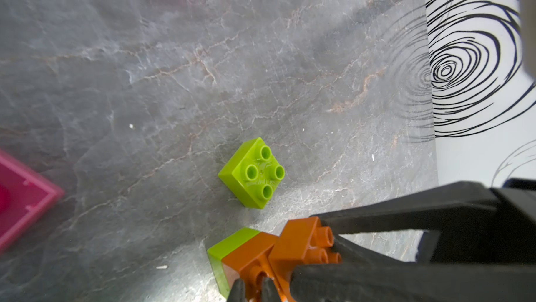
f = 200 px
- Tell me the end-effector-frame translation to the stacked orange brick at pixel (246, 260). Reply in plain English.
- Roughly 0.1 inches left, 0.3 inches up and 0.4 inches forward.
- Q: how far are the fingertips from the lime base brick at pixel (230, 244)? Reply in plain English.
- The gap is 1.3 inches.
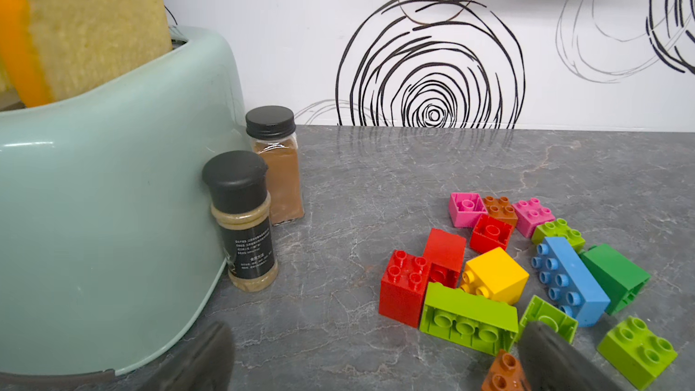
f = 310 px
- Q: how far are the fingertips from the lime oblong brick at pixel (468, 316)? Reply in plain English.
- The gap is 5.6 inches.
